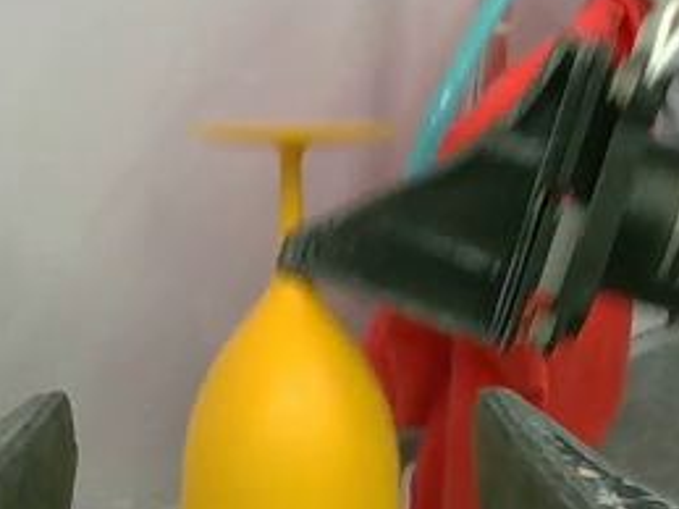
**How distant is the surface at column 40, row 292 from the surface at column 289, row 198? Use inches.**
roughly 12 inches

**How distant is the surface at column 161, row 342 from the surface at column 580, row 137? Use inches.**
roughly 16 inches

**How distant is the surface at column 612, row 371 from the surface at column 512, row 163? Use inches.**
roughly 17 inches

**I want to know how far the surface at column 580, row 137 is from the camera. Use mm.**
The depth is 323 millimeters.

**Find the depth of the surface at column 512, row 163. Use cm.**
The camera is 33 centimeters from the surface at column 512, row 163.

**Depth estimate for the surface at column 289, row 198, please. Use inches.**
Close to 14 inches.

